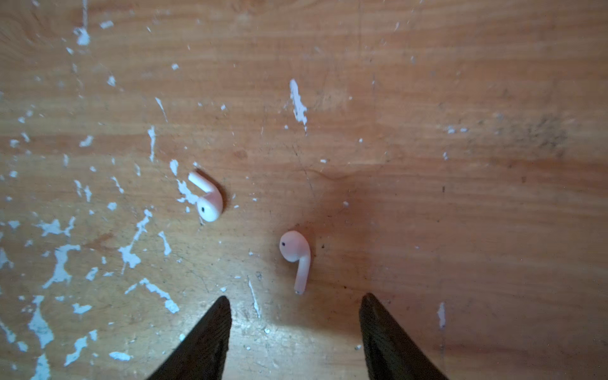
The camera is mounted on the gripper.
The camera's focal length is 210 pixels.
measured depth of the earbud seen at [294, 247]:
12 cm.
